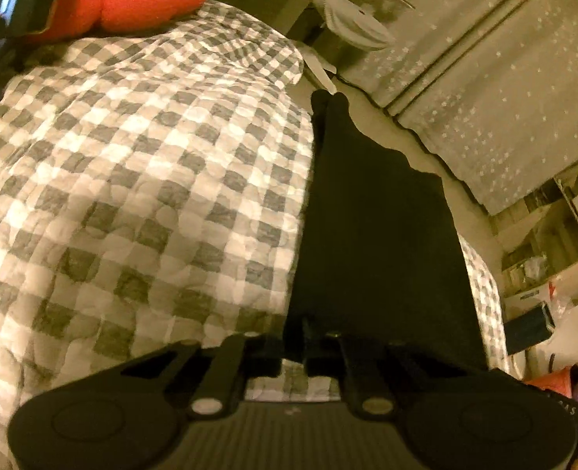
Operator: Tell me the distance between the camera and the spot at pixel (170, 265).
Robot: 150 mm.
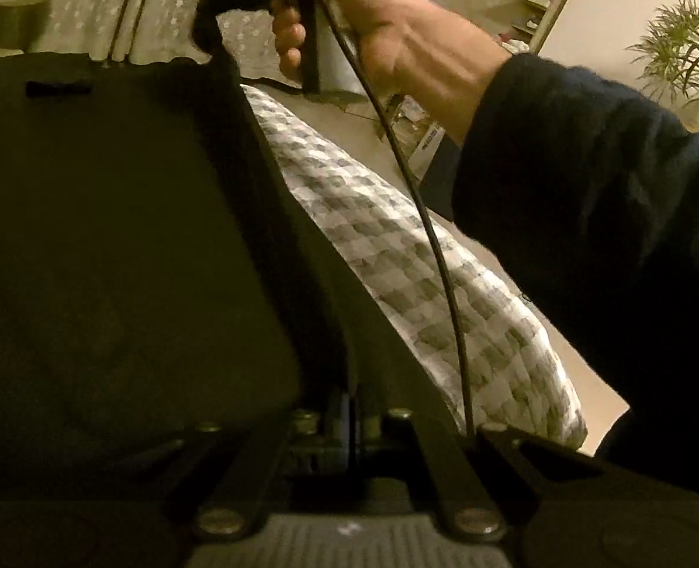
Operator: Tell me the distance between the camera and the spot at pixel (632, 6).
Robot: 1346 mm.
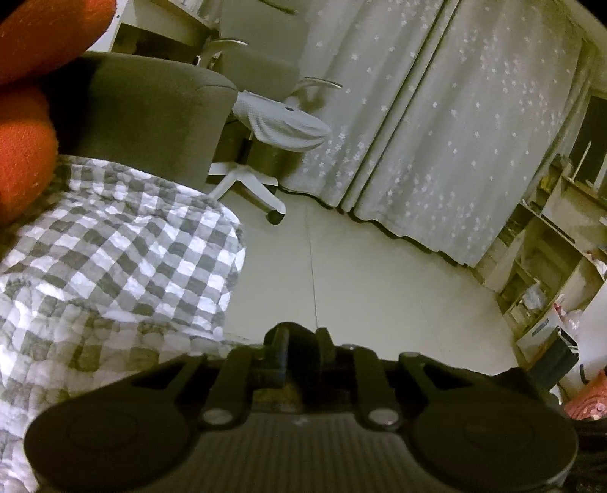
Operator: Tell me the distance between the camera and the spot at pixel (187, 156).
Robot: 273 mm.
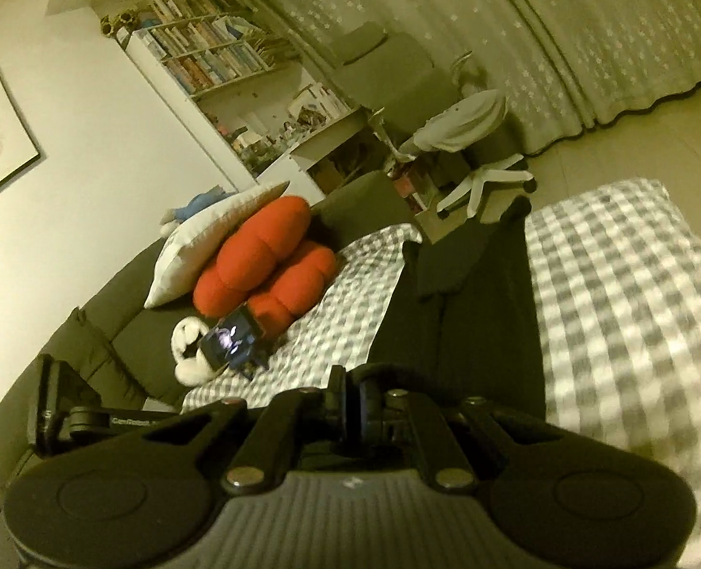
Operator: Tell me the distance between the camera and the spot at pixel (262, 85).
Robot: 1847 mm.
